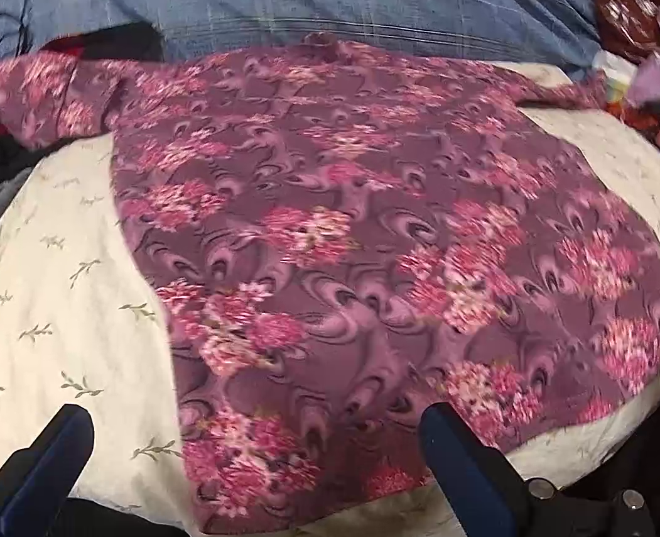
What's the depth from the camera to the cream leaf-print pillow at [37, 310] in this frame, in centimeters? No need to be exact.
18 centimeters

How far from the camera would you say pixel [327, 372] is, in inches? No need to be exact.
7 inches

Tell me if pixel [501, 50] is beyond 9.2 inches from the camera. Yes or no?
Yes

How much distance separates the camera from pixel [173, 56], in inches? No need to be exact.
17 inches

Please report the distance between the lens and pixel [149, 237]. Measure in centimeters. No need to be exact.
22 centimeters

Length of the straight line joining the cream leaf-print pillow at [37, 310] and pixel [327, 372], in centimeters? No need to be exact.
18 centimeters

